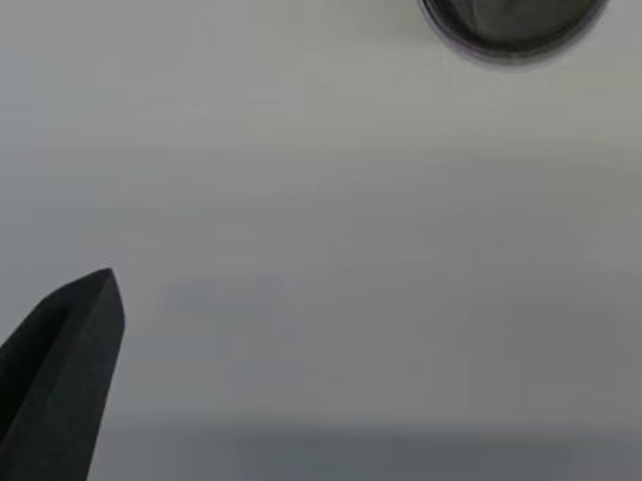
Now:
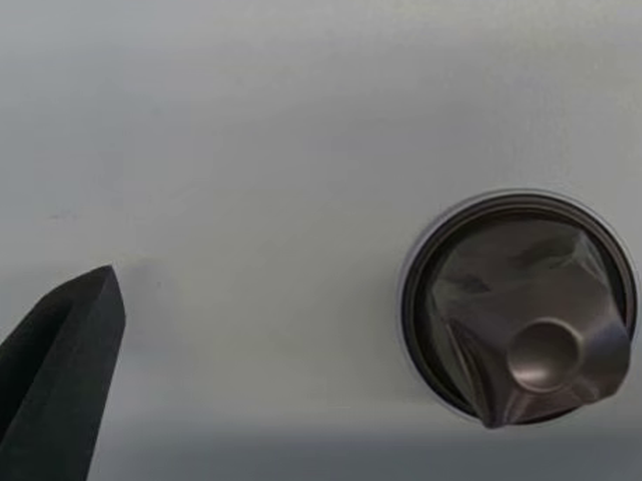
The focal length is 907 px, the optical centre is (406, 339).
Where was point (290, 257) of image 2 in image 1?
out of view
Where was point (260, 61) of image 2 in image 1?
out of view
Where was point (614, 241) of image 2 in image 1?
out of view
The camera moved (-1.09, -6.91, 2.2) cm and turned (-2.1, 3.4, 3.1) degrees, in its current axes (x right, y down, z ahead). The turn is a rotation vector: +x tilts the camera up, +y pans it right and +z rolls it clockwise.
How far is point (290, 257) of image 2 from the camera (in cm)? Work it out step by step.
Match in image 1: out of view, so can't triangulate
Estimated depth ≈ 13.5 cm
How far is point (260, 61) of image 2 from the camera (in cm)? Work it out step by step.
Match in image 1: out of view, so can't triangulate
Estimated depth ≈ 12.9 cm
